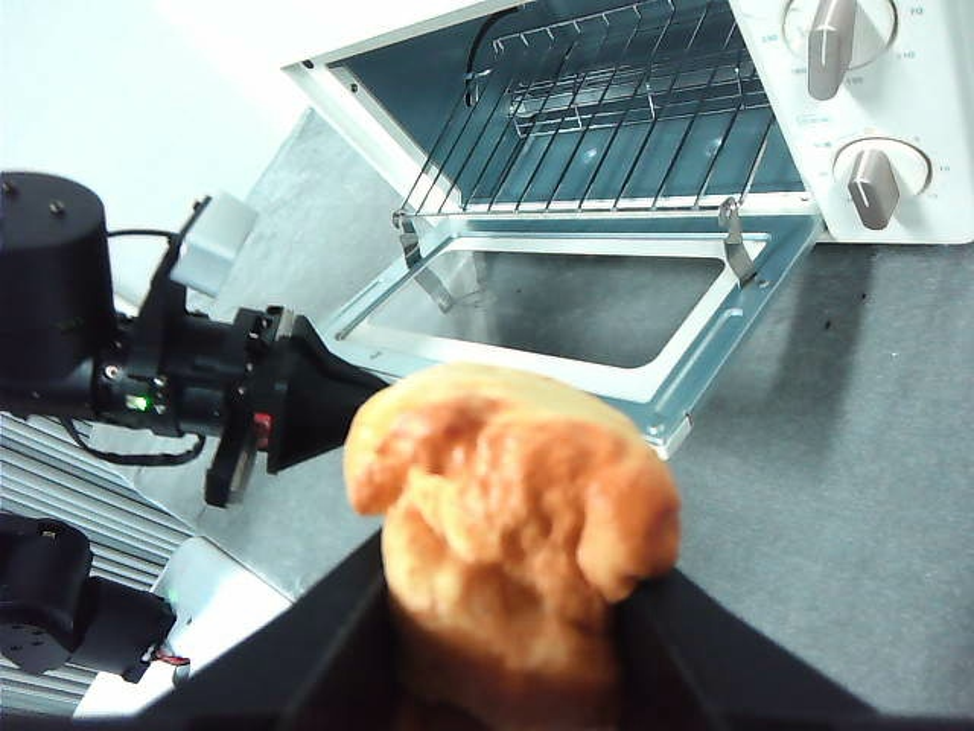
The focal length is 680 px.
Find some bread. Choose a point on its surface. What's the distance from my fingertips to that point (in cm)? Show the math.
Where the fingertips would meet: at (504, 528), depth: about 12.3 cm
Bread: at (510, 520), depth: about 8.3 cm
Forward = object depth - fingertip depth = 8.3 - 12.3 = -4.0 cm
Right of the fingertips: about 0.0 cm
Down from the fingertips: about -1.1 cm
Distance = sqrt(forward^2 + right^2 + down^2) = sqrt((-4.0)^2 + 0.0^2 + (-1.1)^2) = 4.1 cm
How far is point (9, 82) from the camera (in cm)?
125.7
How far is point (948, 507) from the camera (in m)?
0.28
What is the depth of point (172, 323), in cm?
33.0
